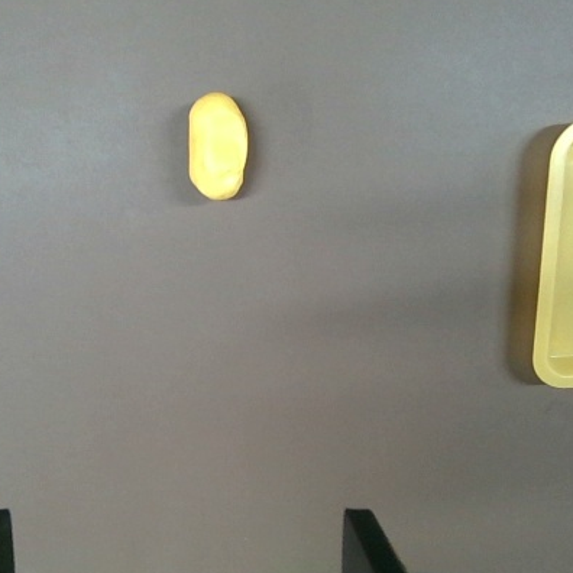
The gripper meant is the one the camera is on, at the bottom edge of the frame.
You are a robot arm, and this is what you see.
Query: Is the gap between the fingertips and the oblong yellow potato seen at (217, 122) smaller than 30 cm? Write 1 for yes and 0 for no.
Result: 0
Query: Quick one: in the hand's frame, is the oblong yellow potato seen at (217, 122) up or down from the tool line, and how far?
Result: 21.2 cm up
